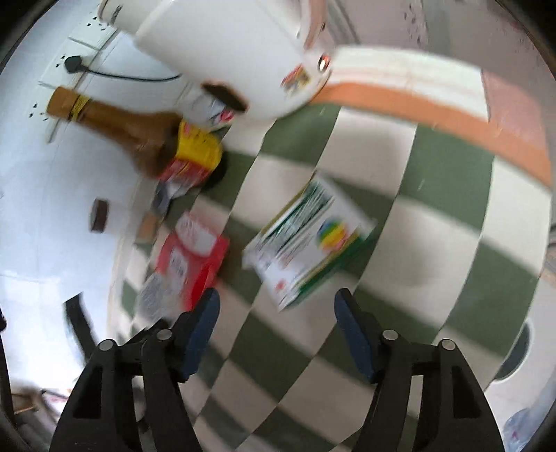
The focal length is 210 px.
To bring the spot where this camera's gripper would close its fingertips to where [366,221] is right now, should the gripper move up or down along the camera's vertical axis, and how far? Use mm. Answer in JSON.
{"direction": "up", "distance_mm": 48}

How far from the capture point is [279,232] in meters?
0.185

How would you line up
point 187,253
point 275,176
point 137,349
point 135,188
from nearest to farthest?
point 137,349 → point 275,176 → point 187,253 → point 135,188

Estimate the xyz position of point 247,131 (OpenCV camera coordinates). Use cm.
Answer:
(-3.5, -13.0, 24.6)

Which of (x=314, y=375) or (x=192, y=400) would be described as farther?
(x=192, y=400)

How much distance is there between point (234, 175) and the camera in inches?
9.65

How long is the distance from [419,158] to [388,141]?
32 millimetres

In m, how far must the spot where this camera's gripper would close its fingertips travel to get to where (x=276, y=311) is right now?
0.071

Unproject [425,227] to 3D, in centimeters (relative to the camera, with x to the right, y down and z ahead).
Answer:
(11.5, -0.7, 13.7)

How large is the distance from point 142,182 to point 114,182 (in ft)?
0.205

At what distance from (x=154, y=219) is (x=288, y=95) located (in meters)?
0.293

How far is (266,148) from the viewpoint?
226 mm

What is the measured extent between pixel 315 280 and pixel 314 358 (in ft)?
0.236

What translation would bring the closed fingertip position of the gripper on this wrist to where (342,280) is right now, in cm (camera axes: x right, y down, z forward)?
(5.3, -0.1, 3.7)

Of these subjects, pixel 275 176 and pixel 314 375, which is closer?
pixel 314 375

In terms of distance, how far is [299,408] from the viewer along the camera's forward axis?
161mm

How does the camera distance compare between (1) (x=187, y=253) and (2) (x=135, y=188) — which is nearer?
(1) (x=187, y=253)

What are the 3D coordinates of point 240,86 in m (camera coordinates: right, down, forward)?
(-0.034, -0.147, 0.173)

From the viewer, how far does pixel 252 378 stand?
19.3cm

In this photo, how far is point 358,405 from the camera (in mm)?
135

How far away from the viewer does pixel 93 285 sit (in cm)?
32.6

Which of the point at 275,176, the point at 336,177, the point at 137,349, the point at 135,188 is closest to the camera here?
the point at 137,349

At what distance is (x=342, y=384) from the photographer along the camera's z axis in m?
0.148

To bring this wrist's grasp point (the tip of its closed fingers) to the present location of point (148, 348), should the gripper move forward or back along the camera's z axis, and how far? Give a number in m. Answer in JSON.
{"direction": "back", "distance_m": 0.065}

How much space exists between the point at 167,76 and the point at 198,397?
53.2cm

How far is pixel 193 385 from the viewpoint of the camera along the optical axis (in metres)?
0.234

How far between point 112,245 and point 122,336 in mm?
211
